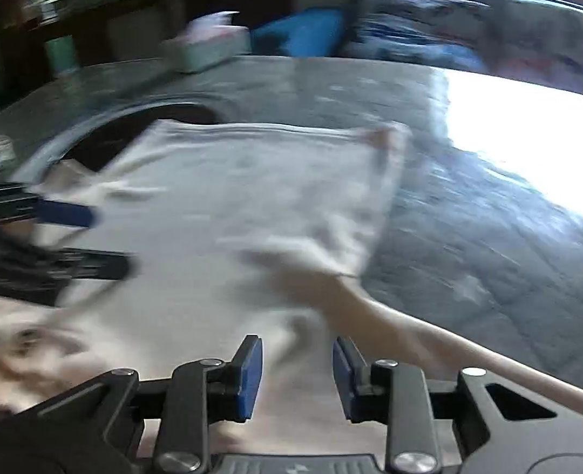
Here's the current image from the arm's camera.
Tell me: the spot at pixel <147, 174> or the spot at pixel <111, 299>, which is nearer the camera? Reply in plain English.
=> Going with the spot at pixel <111, 299>.
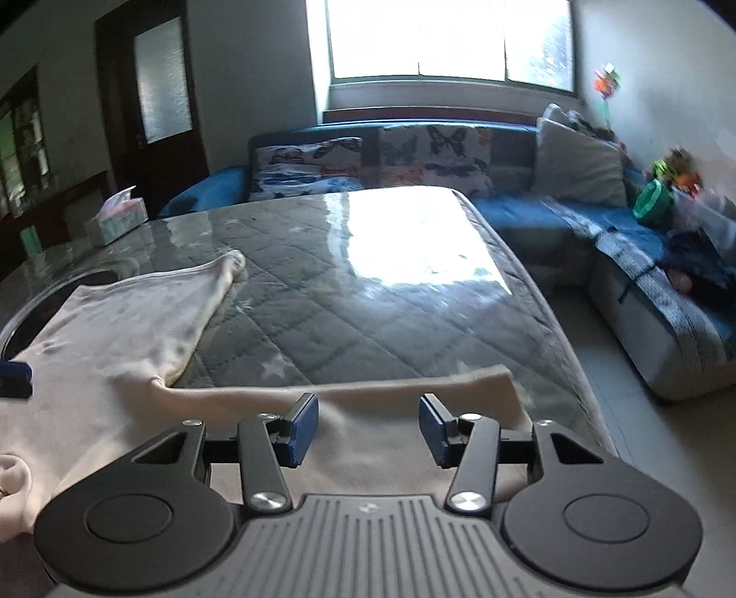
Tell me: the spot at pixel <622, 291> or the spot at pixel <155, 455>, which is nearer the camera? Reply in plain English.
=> Going with the spot at pixel <155, 455>.
